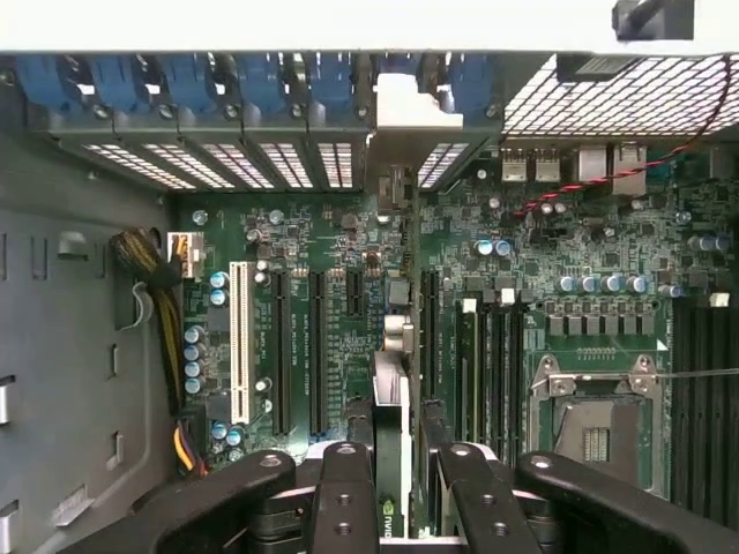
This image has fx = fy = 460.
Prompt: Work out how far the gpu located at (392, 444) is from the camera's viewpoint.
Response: 13.4 centimeters

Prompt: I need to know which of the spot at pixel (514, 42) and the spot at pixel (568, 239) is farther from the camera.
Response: the spot at pixel (568, 239)

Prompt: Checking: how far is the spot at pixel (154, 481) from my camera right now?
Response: 22.6 centimeters

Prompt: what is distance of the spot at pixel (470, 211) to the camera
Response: 25.2 centimeters

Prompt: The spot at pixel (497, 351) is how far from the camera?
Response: 25.0 centimeters

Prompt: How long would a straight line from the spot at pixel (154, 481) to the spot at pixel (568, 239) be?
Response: 25.3 centimeters

